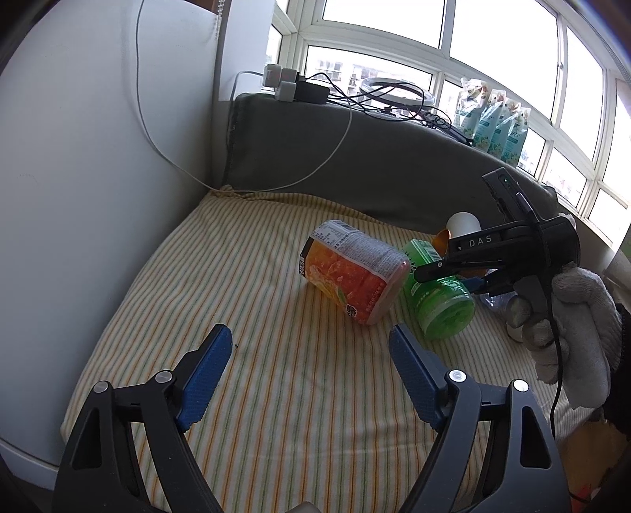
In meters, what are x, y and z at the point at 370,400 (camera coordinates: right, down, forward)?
(0.052, 0.120, 0.181)

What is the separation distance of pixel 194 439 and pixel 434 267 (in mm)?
260

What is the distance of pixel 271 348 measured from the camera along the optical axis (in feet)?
0.690

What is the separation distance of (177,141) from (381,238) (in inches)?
15.19

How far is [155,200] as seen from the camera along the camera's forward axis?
0.314 metres

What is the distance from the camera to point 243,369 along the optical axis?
0.189 m

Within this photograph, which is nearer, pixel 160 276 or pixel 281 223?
pixel 160 276

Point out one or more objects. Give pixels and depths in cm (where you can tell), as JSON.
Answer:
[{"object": "red-orange cup", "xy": [351, 268], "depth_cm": 21.7}, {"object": "grey backrest", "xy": [355, 150], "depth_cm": 41.0}, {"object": "white wall", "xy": [79, 197]}, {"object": "cushion", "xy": [276, 395], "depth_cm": 17.5}]

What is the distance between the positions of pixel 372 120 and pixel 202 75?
328 millimetres

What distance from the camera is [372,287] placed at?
20.4 centimetres

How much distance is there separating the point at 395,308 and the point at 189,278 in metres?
0.247

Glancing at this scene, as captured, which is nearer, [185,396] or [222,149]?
[185,396]

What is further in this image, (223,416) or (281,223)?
(281,223)

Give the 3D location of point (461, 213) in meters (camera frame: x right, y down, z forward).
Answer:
(0.281, -0.091, 0.386)

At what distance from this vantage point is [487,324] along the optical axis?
26.7 centimetres

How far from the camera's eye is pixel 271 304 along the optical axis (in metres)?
0.251

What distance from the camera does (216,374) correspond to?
90mm

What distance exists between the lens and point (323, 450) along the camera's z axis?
14.3cm
